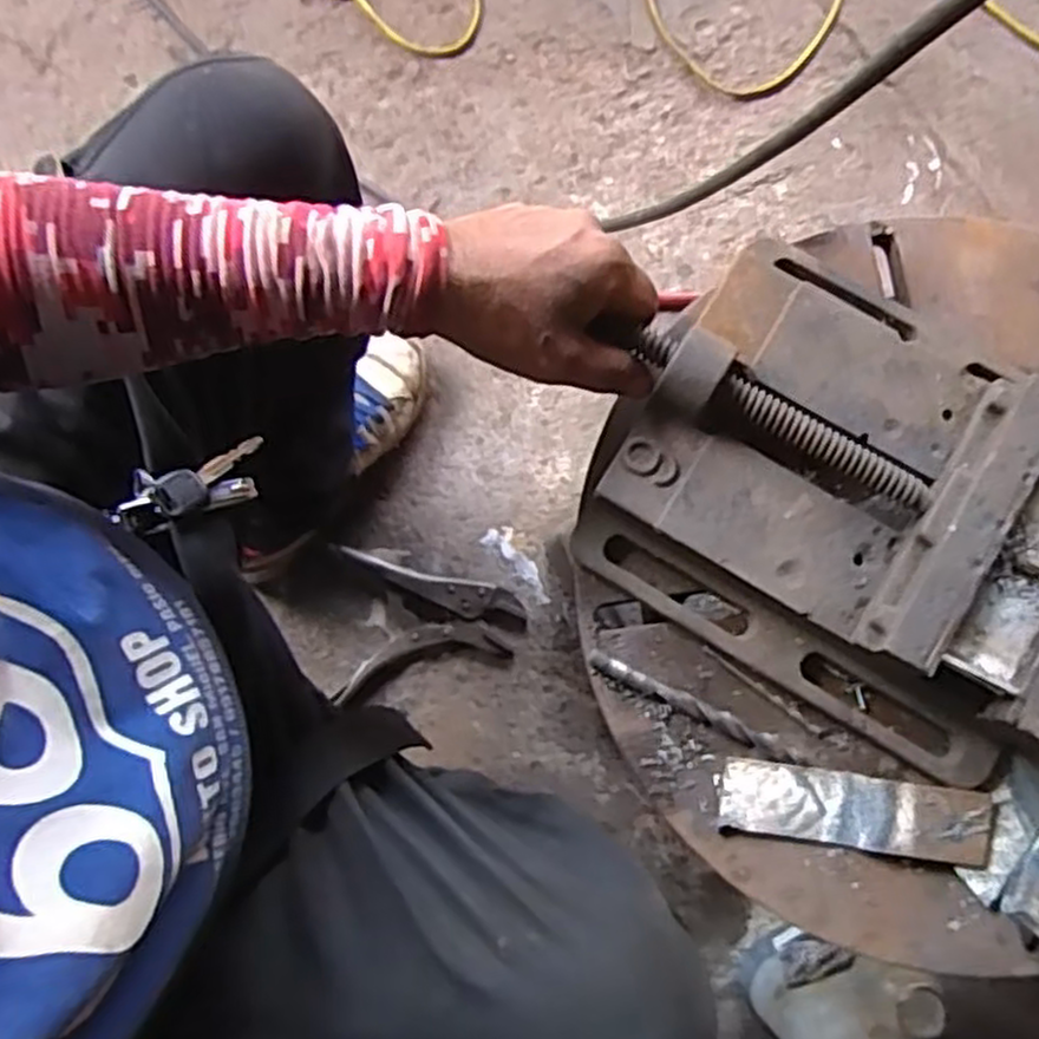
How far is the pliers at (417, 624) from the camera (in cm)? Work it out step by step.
Opposite edges: (330, 545), (513, 656)
Real size parallel to the image plane ≈ 20.7 cm
Apparent size = sqrt((513 - 330)^2 + (656 - 545)^2) = 214 px
Focal length ≈ 890 px
Depth = focal length * real size / apparent size = 890 * 20.7 / 214 = 86.1 cm
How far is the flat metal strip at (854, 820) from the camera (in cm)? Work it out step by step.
Opposite edges: (716, 793), (992, 835)
Real size parallel to the image plane ≈ 13.9 cm
Apparent size = sqrt((992 - 716)^2 + (835 - 793)^2) = 279 px
Depth = focal length * real size / apparent size = 890 * 13.9 / 279 = 44.3 cm
